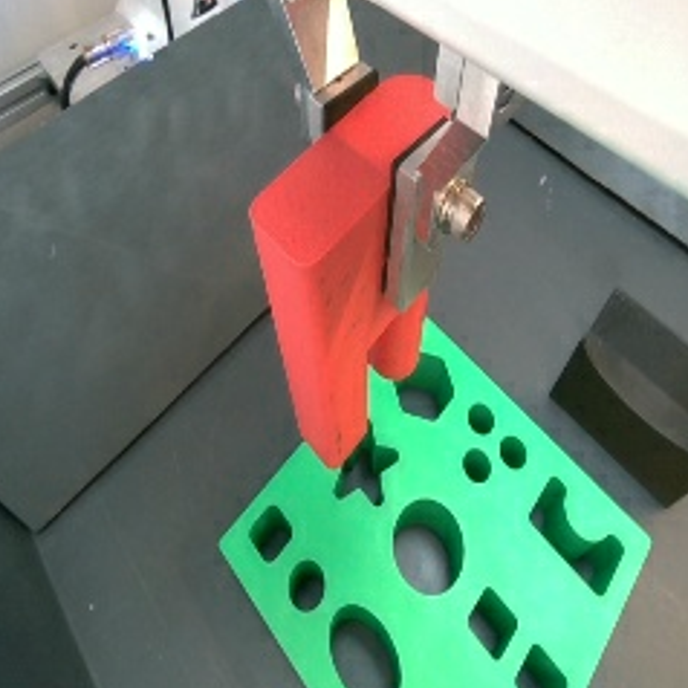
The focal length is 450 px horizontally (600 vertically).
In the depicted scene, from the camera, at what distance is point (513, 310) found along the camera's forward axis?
1.592 ft

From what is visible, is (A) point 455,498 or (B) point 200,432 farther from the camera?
(B) point 200,432

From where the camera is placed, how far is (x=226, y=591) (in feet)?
1.222

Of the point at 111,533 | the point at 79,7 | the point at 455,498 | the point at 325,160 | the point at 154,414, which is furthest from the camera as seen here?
the point at 79,7

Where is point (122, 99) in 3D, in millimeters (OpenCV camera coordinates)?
(-195, -161, 394)

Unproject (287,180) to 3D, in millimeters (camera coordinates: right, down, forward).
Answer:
(-16, -35, 128)

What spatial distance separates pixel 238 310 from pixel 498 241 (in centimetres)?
30.2

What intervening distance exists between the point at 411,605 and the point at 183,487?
21.7 centimetres

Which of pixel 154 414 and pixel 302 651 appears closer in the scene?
pixel 302 651

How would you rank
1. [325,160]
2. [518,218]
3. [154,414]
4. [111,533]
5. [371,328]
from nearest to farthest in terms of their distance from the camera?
1. [325,160]
2. [371,328]
3. [111,533]
4. [154,414]
5. [518,218]

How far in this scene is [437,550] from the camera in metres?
0.381

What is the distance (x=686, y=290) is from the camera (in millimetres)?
494

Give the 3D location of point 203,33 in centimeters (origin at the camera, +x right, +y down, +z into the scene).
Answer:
(-13.4, -22.3, 42.7)

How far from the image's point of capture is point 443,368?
406mm

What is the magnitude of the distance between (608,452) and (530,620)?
0.168 metres

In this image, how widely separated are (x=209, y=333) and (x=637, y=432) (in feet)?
1.292

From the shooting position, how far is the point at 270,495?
0.354 metres

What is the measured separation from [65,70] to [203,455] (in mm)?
465

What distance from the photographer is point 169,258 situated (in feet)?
1.396

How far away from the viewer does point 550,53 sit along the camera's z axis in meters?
0.068

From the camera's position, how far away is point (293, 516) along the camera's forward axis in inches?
13.68

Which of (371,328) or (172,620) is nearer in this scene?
(371,328)

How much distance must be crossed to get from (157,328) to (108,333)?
4.2cm
